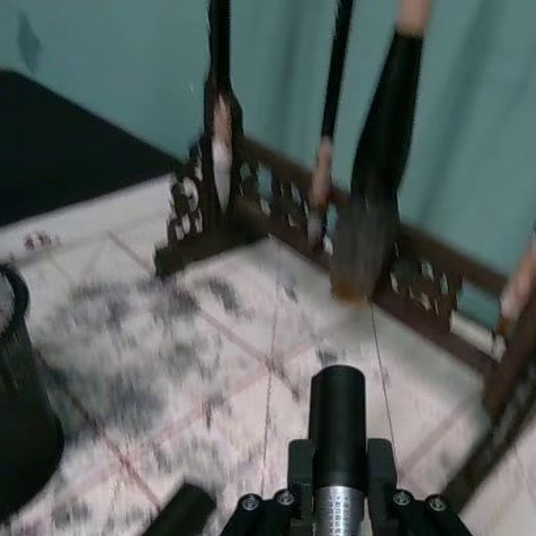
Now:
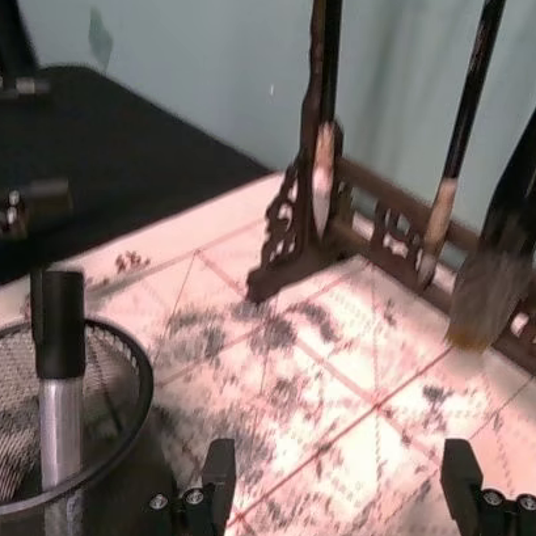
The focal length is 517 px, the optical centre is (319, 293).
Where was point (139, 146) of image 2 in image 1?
[60, 141]
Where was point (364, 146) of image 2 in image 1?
[272, 136]
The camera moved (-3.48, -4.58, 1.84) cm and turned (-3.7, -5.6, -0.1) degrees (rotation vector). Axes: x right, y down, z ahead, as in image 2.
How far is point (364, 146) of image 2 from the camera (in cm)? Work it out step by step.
In image 1: (272, 136)
Lens distortion: small
With the camera's turn undone = (272, 136) rotated by (3.7, 5.6, 0.1) degrees = (323, 99)
Disparity in y = 99 - 146 = -47 px
Pixels from centre = 99 - 293 = -194 px
Depth = (focal length * move down - pixels from centre * move ahead) / disparity = (517 * (-4.58) - (-194) * 1.84) / (-47) = (-2367.86 - (-356.96)) / (-47) = -2010.9 / (-47) = 42.8 cm
